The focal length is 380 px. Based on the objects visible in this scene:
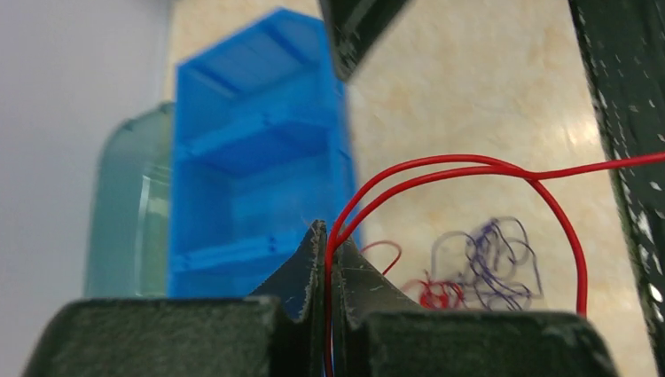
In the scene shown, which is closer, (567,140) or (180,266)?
(567,140)

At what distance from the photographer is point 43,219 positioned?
23.34 inches

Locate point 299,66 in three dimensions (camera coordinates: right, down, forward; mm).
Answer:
(-52, -190, 592)

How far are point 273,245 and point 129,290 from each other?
40.2cm

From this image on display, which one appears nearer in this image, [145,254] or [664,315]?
[664,315]

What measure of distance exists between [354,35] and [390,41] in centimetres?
29.0

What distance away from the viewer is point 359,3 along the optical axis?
0.832ft

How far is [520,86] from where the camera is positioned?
0.430 meters

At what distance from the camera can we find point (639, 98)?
0.368 meters

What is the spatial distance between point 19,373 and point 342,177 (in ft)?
1.762

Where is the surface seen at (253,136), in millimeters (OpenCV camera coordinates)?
(-99, -66, 478)

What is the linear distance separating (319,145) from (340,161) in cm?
6.1

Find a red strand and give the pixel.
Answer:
(480, 168)

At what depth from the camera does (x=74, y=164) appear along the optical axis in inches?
25.41

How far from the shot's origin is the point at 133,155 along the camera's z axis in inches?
28.03

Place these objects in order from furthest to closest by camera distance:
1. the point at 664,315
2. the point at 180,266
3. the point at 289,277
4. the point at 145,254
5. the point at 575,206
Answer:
1. the point at 145,254
2. the point at 180,266
3. the point at 575,206
4. the point at 664,315
5. the point at 289,277

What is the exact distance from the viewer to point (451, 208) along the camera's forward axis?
44.0 centimetres

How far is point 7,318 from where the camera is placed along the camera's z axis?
1.752ft
